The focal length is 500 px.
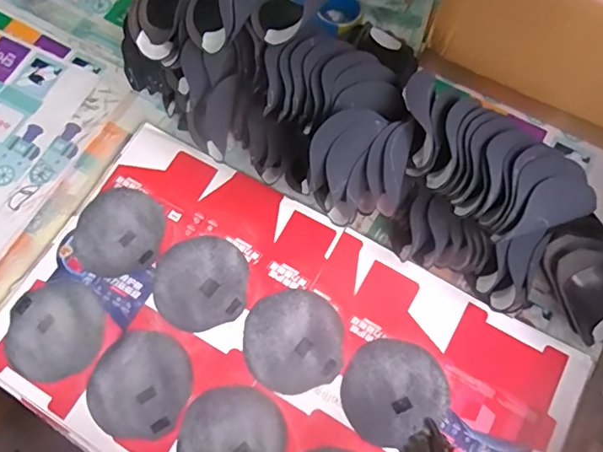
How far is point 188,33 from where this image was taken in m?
0.724

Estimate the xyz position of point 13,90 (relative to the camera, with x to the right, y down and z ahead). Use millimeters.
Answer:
(-542, -255, 905)

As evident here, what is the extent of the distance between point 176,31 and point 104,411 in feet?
1.843

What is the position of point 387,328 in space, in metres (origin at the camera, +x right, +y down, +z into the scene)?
(0.127, 0.153, 0.761)

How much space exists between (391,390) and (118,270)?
0.460m

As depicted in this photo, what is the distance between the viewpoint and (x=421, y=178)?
0.735 metres

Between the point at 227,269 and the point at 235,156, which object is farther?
the point at 235,156

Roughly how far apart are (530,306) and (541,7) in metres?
0.437

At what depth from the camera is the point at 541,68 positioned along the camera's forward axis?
0.799 m

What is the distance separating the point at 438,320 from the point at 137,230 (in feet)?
1.613

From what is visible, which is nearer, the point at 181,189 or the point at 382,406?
the point at 382,406

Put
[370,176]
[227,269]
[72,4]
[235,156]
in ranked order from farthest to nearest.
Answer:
[72,4] → [235,156] → [227,269] → [370,176]

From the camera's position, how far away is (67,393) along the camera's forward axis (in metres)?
0.708

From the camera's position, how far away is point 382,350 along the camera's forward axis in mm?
748

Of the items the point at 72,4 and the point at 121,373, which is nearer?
the point at 121,373

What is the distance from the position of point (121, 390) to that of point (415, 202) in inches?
19.82

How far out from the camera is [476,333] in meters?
0.770

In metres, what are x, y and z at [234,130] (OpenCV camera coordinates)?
(-0.109, -0.156, 0.809)

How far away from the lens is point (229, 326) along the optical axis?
0.750 metres

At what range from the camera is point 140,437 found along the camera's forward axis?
685 mm

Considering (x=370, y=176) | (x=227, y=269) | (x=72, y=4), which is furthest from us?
(x=72, y=4)

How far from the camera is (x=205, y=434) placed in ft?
2.262

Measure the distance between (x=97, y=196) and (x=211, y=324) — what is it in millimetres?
295
